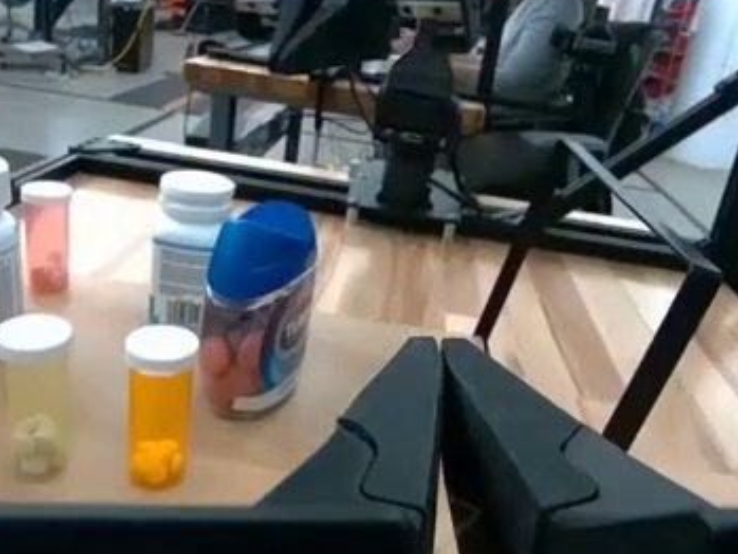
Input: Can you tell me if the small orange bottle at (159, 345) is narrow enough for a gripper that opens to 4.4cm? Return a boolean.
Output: True
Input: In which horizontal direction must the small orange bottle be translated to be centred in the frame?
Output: Right
